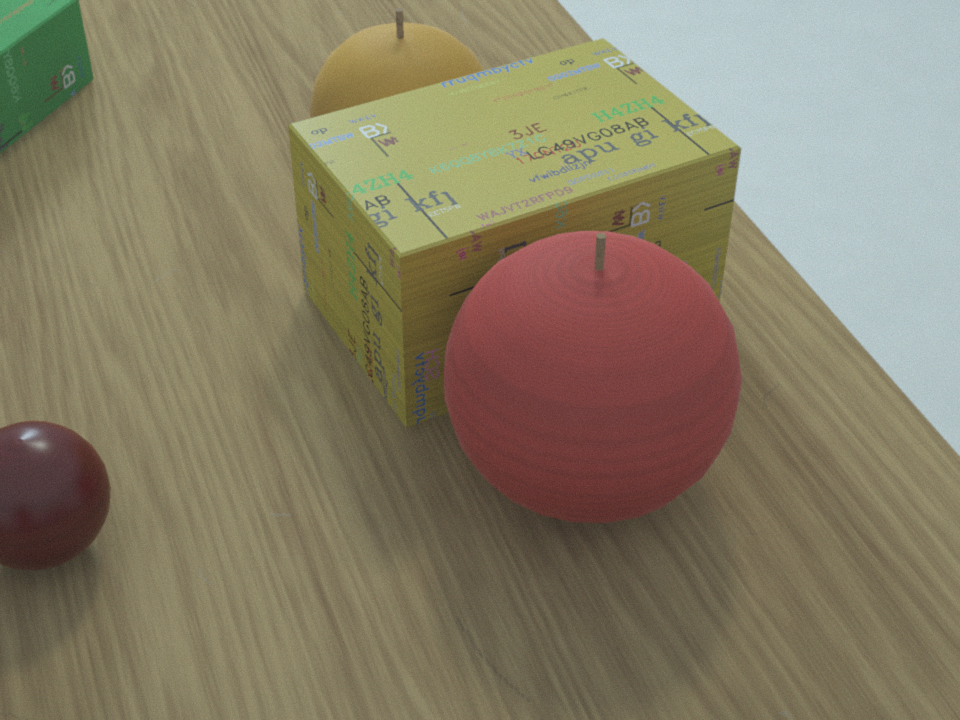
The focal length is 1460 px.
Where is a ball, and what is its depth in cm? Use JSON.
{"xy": [49, 495], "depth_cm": 37.3}
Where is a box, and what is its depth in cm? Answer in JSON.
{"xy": [492, 193], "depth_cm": 41.9}
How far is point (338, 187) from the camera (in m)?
0.424
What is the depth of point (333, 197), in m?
0.431
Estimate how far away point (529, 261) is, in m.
0.385
